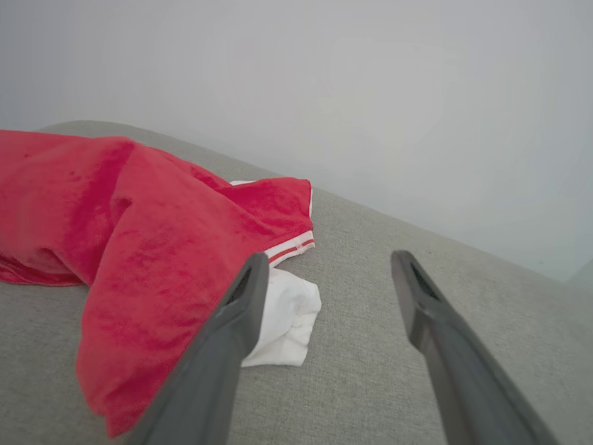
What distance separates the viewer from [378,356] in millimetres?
239

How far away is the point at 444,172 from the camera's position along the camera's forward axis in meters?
0.551

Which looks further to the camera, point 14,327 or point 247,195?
point 247,195

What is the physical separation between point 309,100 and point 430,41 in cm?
20.5

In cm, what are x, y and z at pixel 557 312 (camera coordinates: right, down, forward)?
(34.2, 11.9, 36.9)

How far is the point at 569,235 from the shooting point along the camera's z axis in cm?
60.9

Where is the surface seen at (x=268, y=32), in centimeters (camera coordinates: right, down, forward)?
(-4.1, -28.0, 45.3)

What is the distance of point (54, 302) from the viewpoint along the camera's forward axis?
213 mm

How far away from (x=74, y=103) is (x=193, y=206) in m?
0.504

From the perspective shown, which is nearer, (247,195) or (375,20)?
(247,195)

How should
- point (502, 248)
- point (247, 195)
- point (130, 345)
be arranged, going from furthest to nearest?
point (502, 248) → point (247, 195) → point (130, 345)

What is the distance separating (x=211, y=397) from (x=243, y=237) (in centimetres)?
18.8

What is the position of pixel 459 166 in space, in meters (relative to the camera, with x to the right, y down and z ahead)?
(0.301, -0.103, 0.542)

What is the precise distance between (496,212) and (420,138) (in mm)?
239

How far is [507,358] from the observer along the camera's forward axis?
27.2cm

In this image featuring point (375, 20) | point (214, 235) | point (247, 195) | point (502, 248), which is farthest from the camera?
point (502, 248)

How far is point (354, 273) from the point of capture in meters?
0.307

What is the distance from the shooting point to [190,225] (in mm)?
191

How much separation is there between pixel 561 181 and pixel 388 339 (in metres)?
0.557

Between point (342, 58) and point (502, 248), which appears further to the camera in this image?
point (502, 248)

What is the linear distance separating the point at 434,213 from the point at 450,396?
23.34 inches

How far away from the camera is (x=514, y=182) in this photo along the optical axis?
1.808 ft

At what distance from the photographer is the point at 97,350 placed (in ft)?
0.497
